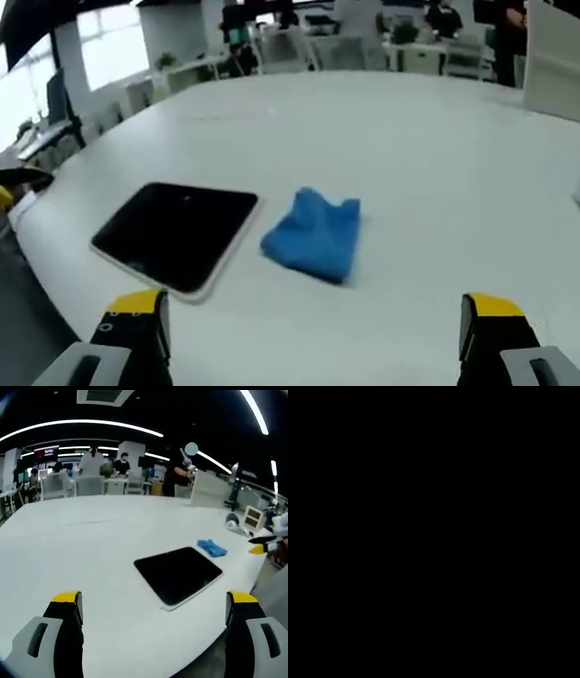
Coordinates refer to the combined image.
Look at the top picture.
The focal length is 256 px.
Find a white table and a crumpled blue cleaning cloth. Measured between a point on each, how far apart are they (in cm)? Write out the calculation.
White table: pixel (422, 152), depth ≈ 38.5 cm
Crumpled blue cleaning cloth: pixel (314, 233), depth ≈ 24.1 cm
Difference in the image plane ≈ 20.9 cm
Depth difference = 38.5 - 24.1 = 14.4 cm
Distance = sqrt(difference in the image plane^2 + depth difference^2) = sqrt(20.9^2 + 14.4^2) = 25.4 cm
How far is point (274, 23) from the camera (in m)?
2.710
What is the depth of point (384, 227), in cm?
25.9
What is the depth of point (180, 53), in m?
5.015
